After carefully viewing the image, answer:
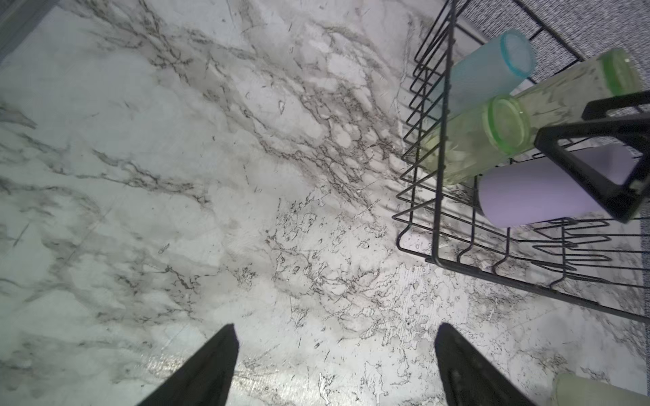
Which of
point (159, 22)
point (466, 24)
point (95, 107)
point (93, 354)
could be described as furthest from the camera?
point (466, 24)

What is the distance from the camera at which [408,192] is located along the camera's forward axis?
0.324m

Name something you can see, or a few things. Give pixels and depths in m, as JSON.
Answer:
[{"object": "pale cup", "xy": [598, 390], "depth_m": 0.336}]

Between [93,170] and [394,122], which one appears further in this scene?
[394,122]

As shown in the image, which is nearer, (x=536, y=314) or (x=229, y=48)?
(x=229, y=48)

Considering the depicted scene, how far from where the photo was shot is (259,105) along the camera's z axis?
0.262 meters

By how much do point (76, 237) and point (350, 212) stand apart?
0.255 m

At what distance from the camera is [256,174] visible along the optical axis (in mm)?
250

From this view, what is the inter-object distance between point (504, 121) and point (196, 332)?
368 millimetres

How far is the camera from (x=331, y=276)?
265 mm

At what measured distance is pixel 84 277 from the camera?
0.188 metres

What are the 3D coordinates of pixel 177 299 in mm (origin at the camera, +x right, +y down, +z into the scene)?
(-145, 78, 208)

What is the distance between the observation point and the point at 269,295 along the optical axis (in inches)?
9.36

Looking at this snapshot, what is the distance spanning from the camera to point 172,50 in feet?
0.774

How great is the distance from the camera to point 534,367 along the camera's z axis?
36.8 centimetres

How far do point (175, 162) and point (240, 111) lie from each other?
0.084m

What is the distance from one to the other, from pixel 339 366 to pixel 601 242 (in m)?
0.644

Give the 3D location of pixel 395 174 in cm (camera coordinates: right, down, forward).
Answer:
(8.6, -4.5, 32.0)
